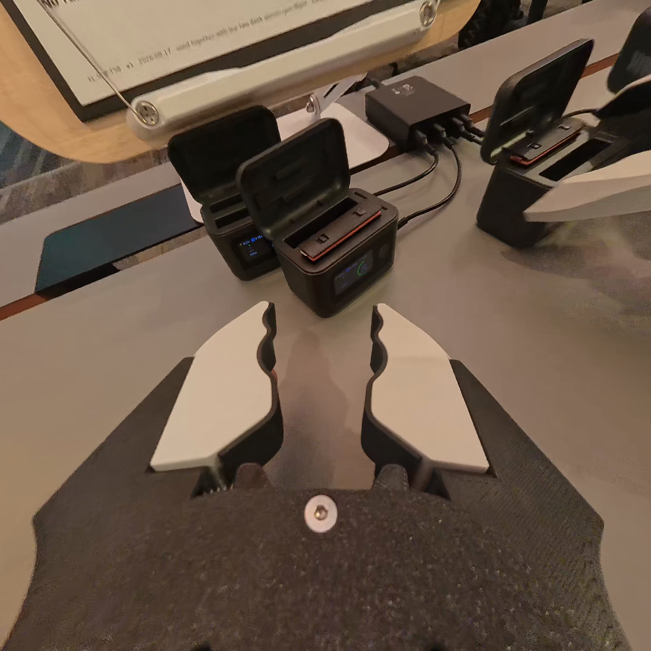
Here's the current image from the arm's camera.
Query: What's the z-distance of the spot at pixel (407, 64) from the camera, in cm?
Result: Its depth is about 209.7 cm.
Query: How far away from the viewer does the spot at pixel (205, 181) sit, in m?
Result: It's 0.204 m away.
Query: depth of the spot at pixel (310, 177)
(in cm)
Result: The camera is 17.8 cm from the spot at pixel (310, 177).
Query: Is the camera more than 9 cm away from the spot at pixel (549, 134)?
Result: yes
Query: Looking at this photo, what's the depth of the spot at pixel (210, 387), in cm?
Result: Somewhere near 7.9 cm.
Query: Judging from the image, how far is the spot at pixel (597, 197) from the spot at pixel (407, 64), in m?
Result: They're about 2.813 m apart.
